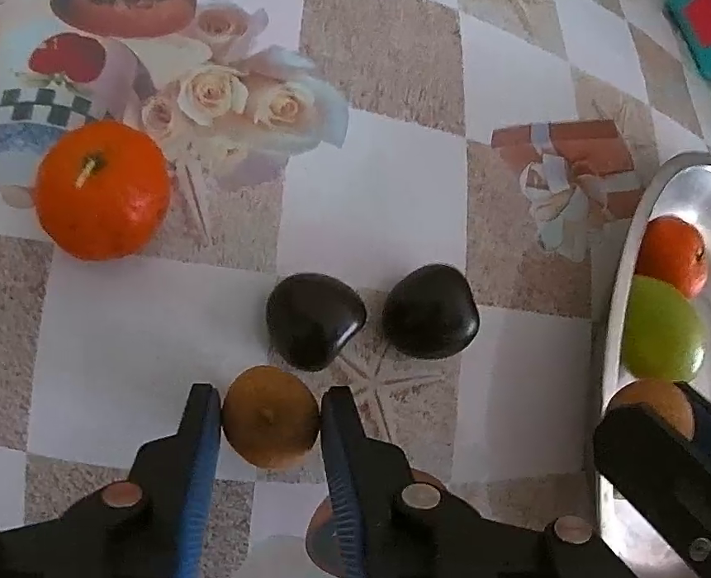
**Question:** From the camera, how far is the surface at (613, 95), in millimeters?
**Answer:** 230 millimeters.

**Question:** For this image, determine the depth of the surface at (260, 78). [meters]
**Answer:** 0.158 meters.

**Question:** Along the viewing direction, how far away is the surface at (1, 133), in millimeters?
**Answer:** 124 millimeters.

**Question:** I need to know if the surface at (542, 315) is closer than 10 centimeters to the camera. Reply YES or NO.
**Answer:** NO.

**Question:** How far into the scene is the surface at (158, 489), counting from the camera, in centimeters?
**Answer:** 8.1 centimeters.

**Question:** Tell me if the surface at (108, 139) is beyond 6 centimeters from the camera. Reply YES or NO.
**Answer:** YES.

